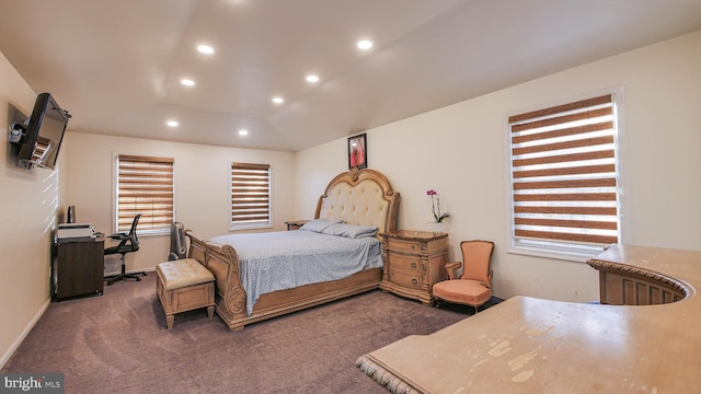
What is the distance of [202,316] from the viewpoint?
335cm

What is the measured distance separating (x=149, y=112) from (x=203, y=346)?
3719 mm

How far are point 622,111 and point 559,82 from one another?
2.00 feet

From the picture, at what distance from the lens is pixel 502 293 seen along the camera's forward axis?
3.44 m

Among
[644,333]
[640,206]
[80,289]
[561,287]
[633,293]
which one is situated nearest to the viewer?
[644,333]

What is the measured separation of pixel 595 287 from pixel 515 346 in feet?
8.83

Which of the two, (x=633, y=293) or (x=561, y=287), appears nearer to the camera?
(x=633, y=293)

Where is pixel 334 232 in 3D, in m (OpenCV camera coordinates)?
(-0.24, 0.54, 4.55)

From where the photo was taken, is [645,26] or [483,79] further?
[483,79]

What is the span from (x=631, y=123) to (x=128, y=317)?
531 cm

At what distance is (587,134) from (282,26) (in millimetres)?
2968

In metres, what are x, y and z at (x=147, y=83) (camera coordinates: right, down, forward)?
(-2.47, -1.38, 3.62)

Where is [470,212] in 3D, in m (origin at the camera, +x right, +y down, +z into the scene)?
(1.48, 0.20, 3.69)

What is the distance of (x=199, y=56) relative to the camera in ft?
10.1

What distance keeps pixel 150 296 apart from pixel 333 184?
333 cm

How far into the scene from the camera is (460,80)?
3322 mm

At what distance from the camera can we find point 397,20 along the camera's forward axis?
250 cm

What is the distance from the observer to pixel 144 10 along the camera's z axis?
89.3 inches

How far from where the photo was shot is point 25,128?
106 inches

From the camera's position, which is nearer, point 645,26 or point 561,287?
point 645,26

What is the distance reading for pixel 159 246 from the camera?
216 inches

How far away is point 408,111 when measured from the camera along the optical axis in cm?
421

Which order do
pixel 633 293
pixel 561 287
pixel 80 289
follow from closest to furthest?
pixel 633 293 → pixel 561 287 → pixel 80 289
